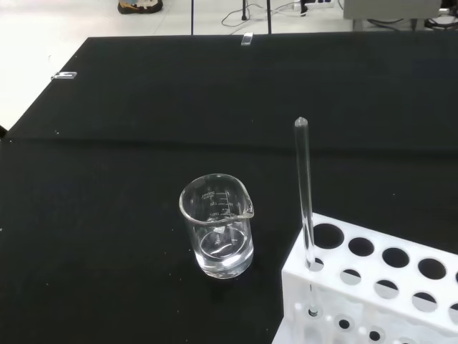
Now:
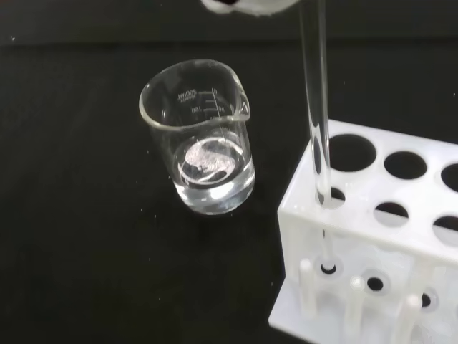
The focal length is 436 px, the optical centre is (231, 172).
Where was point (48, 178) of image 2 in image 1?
[97, 250]
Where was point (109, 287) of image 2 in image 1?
[149, 332]
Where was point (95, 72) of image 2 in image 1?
[128, 165]
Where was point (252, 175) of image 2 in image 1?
[251, 250]
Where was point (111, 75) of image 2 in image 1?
[140, 168]
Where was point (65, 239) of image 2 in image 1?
[114, 297]
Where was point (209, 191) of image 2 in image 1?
[221, 262]
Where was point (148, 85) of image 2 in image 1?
[184, 191]
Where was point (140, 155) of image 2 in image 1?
[167, 233]
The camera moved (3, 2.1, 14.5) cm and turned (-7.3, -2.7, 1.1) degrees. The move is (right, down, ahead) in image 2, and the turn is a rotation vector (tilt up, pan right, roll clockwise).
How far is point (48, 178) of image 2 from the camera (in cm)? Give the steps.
In image 1: (97, 250)
Lens distortion: small
Without the rotation = (97, 250) rotated by (7.3, 2.7, -1.1) degrees = (122, 195)
Shift in x = 122 - 48 = 74 px
Pixels from centre = 122 - 231 = -109 px
Depth = (focal length * move right - pixels from centre * move ahead) / shift = (436 * 3 - (-109) * 14.5) / 74 = (1308 - (-1580.5)) / 74 = 2888.5 / 74 = 39.0 cm
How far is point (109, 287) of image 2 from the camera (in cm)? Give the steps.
In image 1: (149, 332)
Lens distortion: small
Without the rotation = (149, 332) rotated by (7.3, 2.7, -1.1) degrees = (175, 272)
Shift in x = 175 - 109 = 66 px
Pixels from centre = 175 - 231 = -56 px
Depth = (focal length * move right - pixels from centre * move ahead) / shift = (436 * 3 - (-56) * 14.5) / 66 = (1308 - (-812)) / 66 = 2120 / 66 = 32.1 cm
